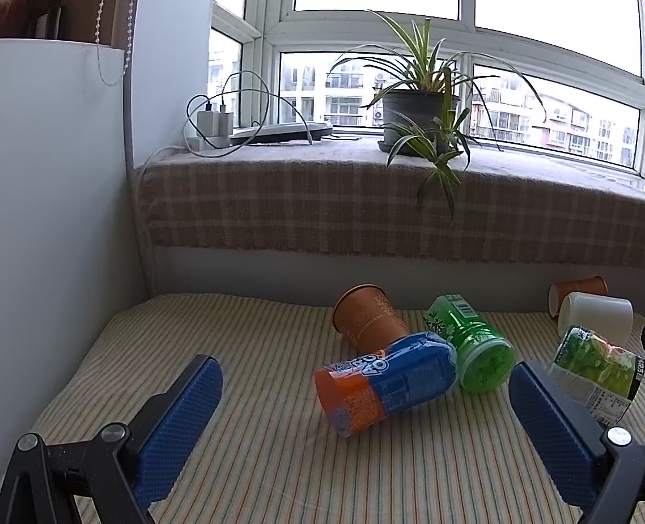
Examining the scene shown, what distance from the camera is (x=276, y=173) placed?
471mm

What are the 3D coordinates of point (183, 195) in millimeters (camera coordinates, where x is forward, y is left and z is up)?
(496, 213, 99)

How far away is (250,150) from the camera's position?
584mm

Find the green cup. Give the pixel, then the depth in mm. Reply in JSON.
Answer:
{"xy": [469, 352], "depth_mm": 303}

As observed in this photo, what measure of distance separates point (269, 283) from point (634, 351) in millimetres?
564

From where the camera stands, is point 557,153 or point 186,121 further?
point 557,153

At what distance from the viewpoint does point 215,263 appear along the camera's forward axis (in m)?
0.535

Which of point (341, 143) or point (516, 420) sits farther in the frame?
point (341, 143)

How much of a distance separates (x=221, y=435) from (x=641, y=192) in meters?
0.787

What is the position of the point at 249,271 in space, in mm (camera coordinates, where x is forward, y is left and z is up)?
(533, 113, -15)

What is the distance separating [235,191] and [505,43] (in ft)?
3.646

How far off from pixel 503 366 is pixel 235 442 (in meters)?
0.267

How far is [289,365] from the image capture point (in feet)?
1.212

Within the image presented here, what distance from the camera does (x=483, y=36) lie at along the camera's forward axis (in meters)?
0.940

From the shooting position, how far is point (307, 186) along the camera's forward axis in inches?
18.58

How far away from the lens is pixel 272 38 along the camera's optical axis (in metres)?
1.017

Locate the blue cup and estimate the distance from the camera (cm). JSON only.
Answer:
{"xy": [390, 386], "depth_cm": 26.9}

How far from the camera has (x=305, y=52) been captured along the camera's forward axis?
107.7 cm

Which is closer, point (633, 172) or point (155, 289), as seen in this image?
point (155, 289)
